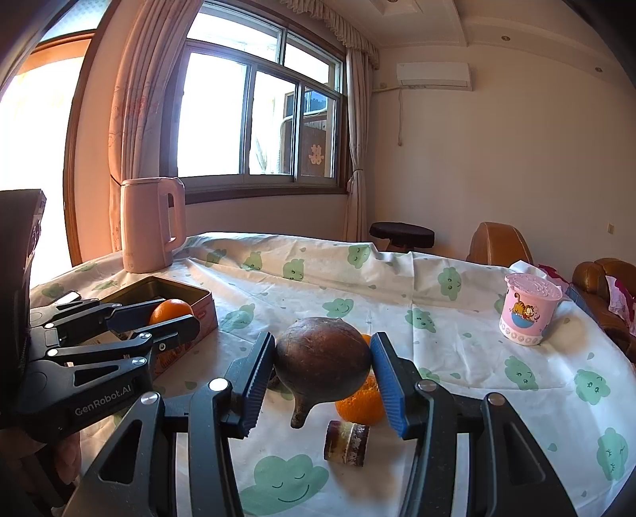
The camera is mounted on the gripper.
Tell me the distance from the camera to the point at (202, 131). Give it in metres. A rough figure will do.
1.2
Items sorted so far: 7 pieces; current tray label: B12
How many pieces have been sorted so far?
7 pieces have been sorted so far.
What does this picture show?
A black gripper reaches over a cloth-covered surface with a brown round object, orange fruit, a pink pitcher and a pink cup, in a room with a large window and brown leather chairs.
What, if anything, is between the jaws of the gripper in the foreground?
A round brown object with a short pointed stub is between the jaws.
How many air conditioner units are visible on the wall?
One air conditioner
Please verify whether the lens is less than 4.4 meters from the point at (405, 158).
Yes
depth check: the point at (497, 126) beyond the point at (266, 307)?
Yes
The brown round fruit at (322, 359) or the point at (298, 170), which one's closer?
brown round fruit at (322, 359)
